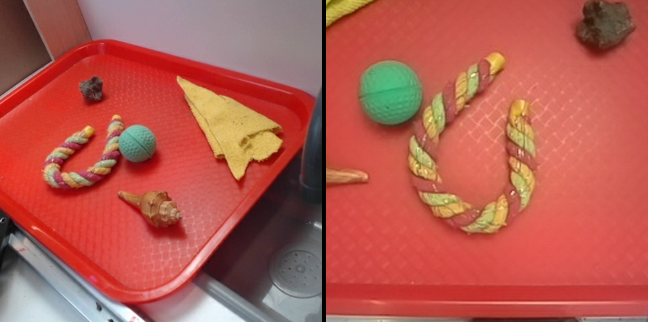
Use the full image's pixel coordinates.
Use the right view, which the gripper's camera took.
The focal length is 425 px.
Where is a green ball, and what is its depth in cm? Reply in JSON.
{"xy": [392, 92], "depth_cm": 25.0}
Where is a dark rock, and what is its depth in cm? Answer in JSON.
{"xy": [607, 23], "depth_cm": 26.4}
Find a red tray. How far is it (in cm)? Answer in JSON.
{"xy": [487, 286], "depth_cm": 27.0}
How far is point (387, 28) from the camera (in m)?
0.29
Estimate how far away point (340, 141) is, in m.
0.28
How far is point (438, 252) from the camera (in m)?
0.27
